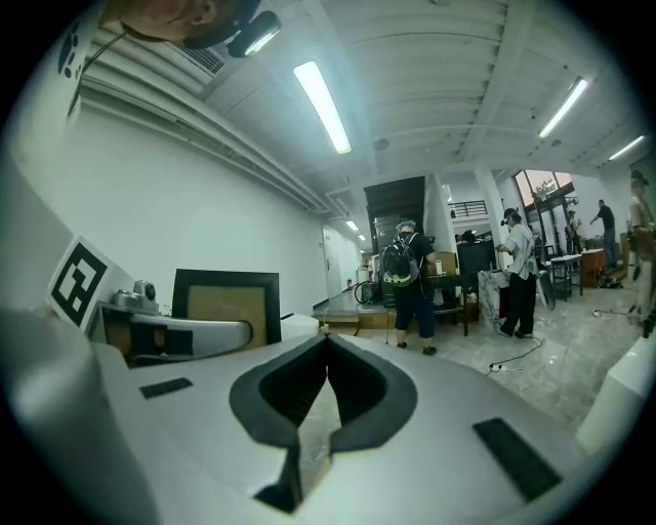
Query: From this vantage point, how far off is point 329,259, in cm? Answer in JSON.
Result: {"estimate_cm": 414.9}
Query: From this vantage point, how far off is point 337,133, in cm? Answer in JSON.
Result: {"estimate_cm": 134.8}
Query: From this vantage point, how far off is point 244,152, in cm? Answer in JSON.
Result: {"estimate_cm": 139.8}
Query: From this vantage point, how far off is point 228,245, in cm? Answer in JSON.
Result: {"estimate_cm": 154.9}
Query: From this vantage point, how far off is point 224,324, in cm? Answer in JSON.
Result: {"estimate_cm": 11.7}
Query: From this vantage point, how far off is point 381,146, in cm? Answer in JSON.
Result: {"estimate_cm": 151.9}
